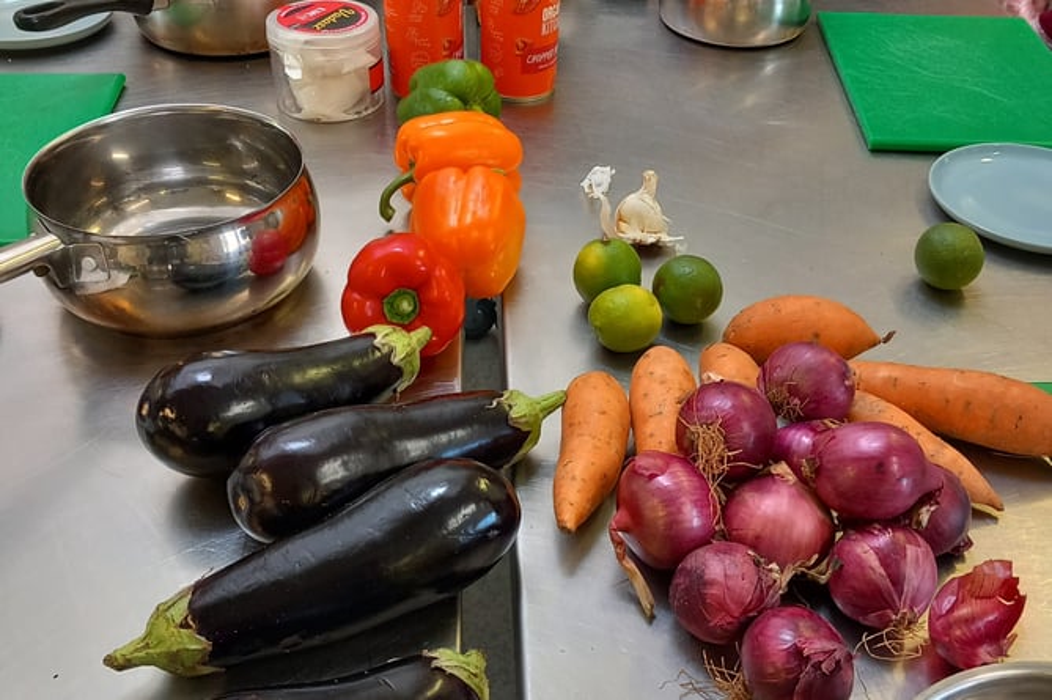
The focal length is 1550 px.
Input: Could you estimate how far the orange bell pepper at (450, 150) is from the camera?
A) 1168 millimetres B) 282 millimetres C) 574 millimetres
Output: A)
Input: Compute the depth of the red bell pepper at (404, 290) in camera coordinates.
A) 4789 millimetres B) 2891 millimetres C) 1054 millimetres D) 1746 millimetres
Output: C)
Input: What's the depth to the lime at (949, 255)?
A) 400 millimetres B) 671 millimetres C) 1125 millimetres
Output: C)
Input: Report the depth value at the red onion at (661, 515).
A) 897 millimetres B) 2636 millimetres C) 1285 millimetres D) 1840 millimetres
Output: A)
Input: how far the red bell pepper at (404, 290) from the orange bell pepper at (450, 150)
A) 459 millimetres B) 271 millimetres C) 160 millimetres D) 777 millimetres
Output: C)
